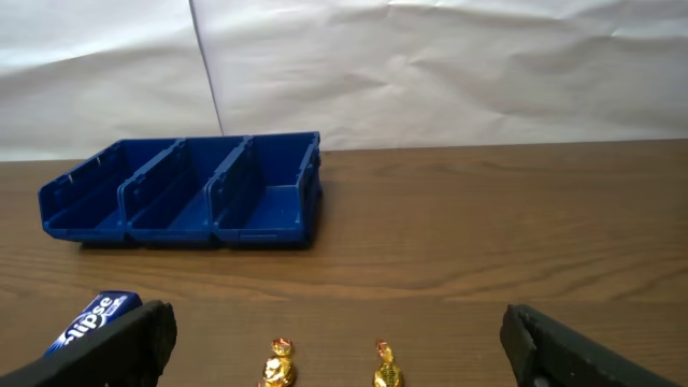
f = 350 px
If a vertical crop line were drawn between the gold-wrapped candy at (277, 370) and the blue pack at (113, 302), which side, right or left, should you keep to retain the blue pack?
left
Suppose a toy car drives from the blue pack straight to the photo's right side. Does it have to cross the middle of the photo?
yes
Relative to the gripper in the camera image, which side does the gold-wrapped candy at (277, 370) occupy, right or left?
left
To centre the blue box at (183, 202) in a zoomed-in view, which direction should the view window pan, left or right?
left
